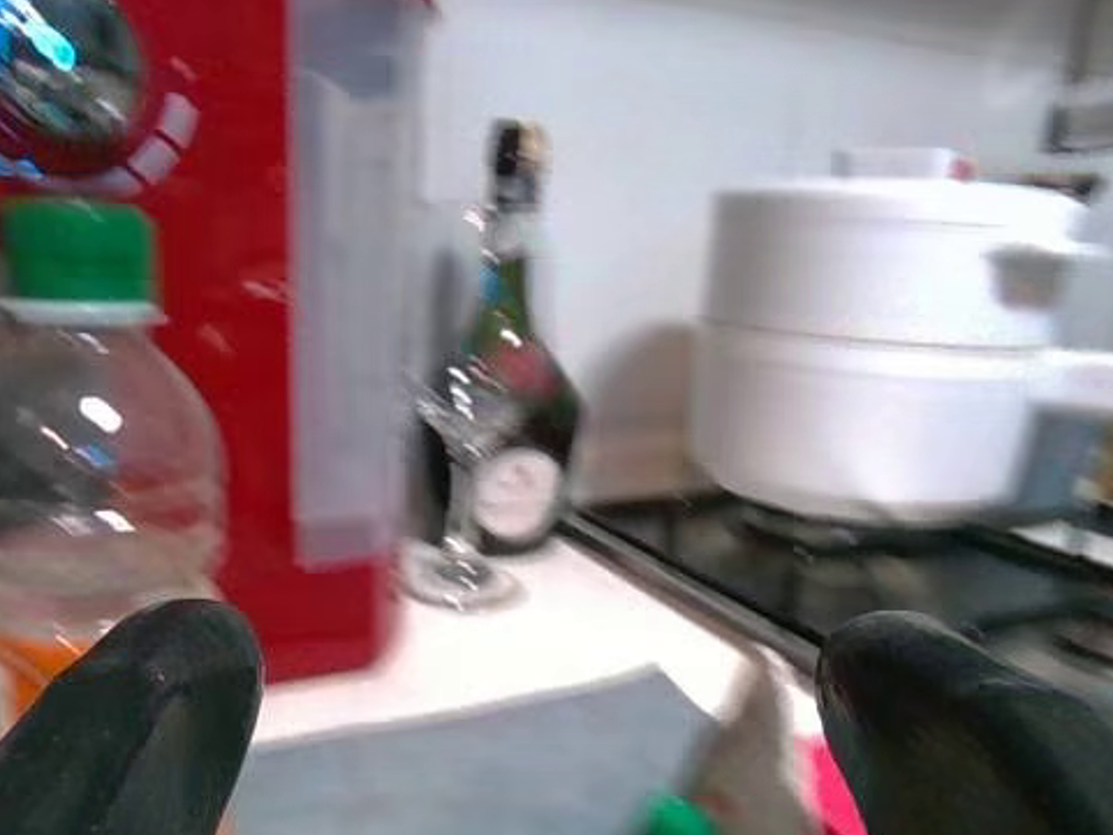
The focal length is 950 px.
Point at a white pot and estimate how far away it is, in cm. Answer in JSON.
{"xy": [905, 260], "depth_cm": 44.3}
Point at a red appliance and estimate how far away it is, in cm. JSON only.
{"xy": [241, 109], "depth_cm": 30.5}
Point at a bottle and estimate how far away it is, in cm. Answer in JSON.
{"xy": [82, 456], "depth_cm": 19.3}
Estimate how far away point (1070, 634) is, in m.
0.416
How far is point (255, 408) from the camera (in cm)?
34.4
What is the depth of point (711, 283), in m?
0.514
